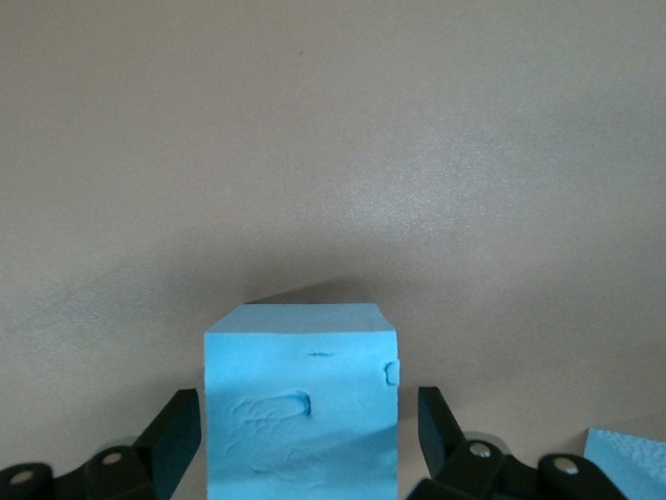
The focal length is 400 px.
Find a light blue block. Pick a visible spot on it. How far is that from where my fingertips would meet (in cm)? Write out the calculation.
Where the fingertips would meet: pixel (309, 398), depth ≈ 16.4 cm
Light blue block: pixel (304, 377), depth ≈ 12.0 cm
Forward = object depth - fingertip depth = 12.0 - 16.4 = -4.4 cm
Right of the fingertips ≈ 0.2 cm
Down from the fingertips ≈ -2.2 cm
Total distance = sqrt(forward^2 + right^2 + down^2) = sqrt((-4.4)^2 + 0.2^2 + (-2.2)^2) = 4.9 cm
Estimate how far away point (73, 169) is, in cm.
17.5
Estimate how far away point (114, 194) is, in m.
0.17
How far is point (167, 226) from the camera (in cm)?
17.5
